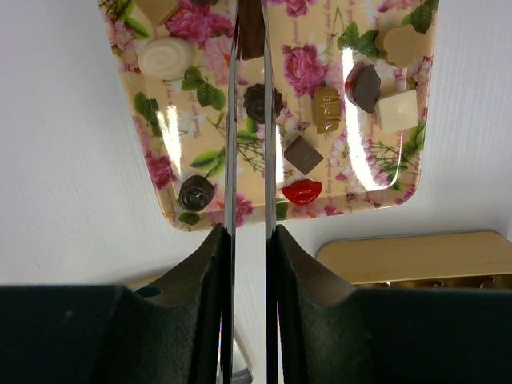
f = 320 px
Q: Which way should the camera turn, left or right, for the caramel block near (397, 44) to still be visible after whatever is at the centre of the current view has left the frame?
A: right
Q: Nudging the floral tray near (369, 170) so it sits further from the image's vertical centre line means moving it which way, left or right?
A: right
